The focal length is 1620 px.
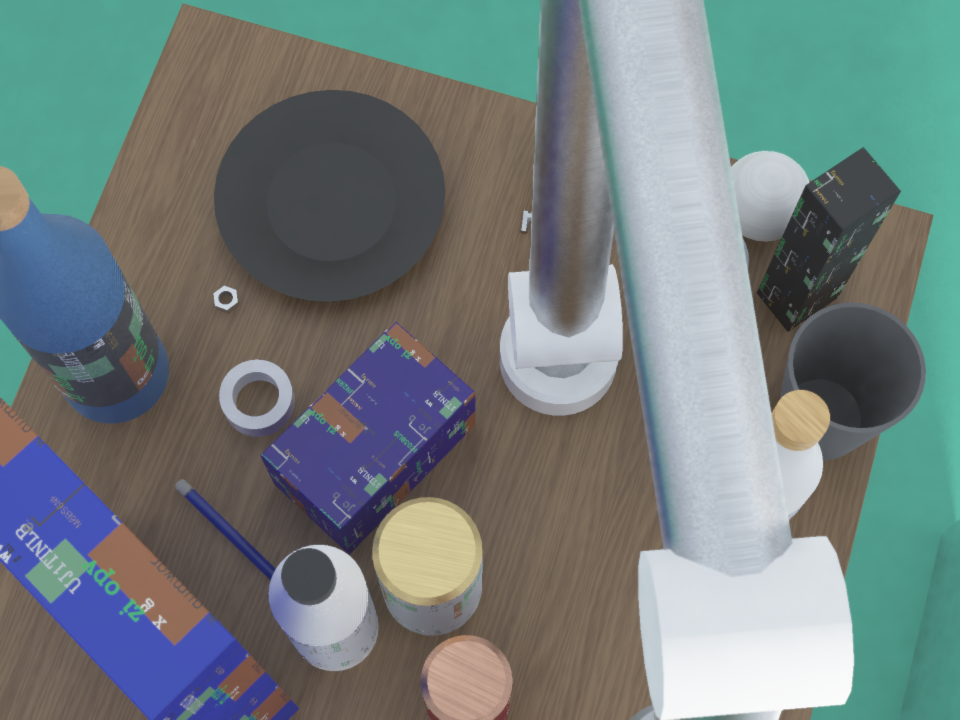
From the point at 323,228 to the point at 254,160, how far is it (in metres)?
0.072

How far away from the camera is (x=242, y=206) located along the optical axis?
1.157 m

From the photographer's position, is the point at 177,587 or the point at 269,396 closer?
the point at 177,587

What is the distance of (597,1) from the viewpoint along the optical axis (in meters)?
0.610

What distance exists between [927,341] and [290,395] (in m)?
1.119

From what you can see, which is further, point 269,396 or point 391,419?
point 269,396

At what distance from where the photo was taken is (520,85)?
210.3 cm

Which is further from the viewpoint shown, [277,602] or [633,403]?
[633,403]

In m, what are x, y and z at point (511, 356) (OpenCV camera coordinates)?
(0.021, -0.002, 1.096)

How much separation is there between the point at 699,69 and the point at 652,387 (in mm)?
120

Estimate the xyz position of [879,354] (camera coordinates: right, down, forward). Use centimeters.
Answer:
(26.2, -0.4, 106.0)

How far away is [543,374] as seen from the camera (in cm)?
109.2

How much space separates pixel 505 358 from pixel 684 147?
511 millimetres

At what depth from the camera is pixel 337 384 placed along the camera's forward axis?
104.6cm

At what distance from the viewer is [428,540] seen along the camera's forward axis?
0.967 m

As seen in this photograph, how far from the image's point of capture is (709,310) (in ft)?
1.931

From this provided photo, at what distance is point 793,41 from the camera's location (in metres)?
2.124
